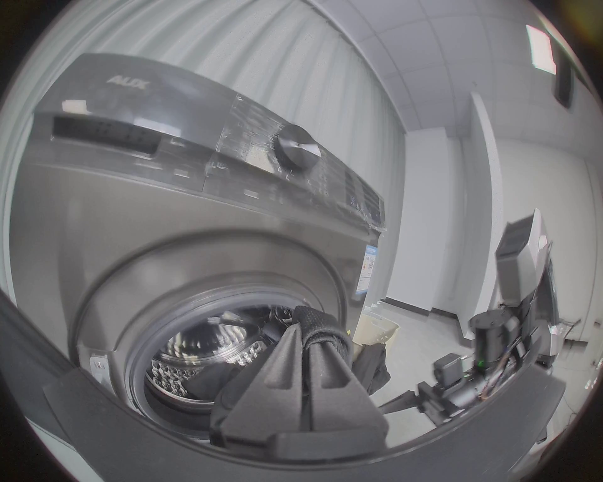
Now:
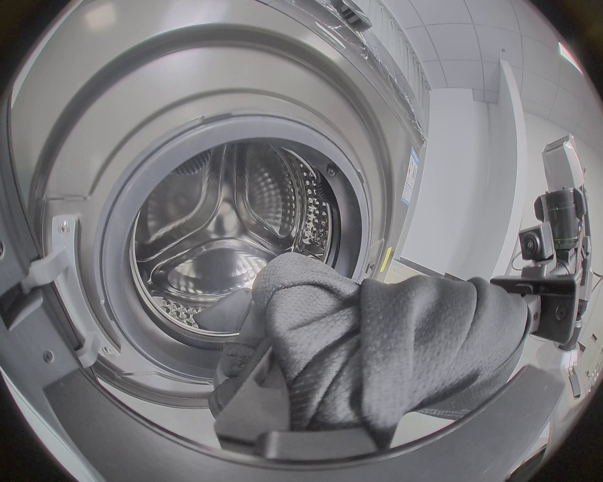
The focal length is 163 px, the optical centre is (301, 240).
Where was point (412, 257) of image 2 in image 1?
[397, 297]
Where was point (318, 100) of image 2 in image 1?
[262, 263]
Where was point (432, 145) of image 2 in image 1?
[409, 187]
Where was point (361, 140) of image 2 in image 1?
[306, 272]
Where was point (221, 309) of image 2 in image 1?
[205, 378]
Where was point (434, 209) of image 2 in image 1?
[415, 248]
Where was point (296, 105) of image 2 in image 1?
[242, 276]
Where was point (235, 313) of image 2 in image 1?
[217, 382]
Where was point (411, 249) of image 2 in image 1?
[396, 288]
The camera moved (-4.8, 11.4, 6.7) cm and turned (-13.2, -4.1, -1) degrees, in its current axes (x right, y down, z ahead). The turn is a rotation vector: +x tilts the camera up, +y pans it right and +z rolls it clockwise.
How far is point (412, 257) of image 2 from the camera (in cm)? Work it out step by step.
Same point in image 1: (397, 297)
Lens distortion: too large to triangulate
Estimated depth ≈ 206.8 cm
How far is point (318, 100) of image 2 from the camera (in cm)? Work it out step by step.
Same point in image 1: (262, 263)
Lens distortion: too large to triangulate
Estimated depth ≈ 12.5 cm
